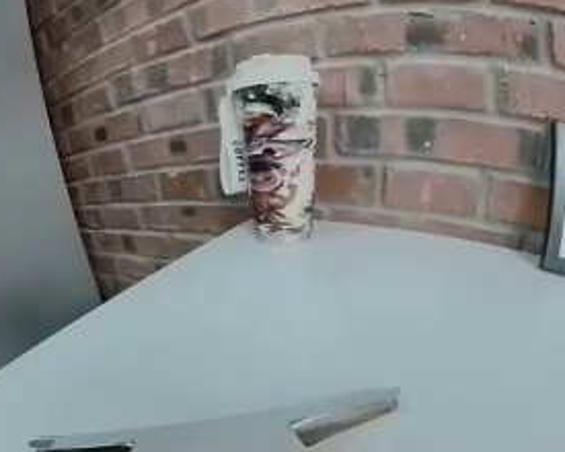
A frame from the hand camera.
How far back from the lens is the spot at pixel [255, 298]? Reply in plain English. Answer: 228 millimeters, roughly.
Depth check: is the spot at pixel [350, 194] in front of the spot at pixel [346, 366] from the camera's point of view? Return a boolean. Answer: false
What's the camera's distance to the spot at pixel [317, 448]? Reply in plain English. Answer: 100 millimeters from the camera.
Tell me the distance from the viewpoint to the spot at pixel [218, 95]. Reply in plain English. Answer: It's roughly 437 millimeters from the lens.
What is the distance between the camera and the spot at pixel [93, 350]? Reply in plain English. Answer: I'd estimate 164 millimeters.
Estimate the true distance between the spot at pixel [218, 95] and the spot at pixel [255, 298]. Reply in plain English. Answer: Roughly 323 millimeters in a straight line.
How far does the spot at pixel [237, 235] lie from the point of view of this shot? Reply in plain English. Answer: About 380 millimeters from the camera.
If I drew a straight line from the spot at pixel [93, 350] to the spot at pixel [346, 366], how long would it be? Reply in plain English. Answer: I'd say 159 millimeters.
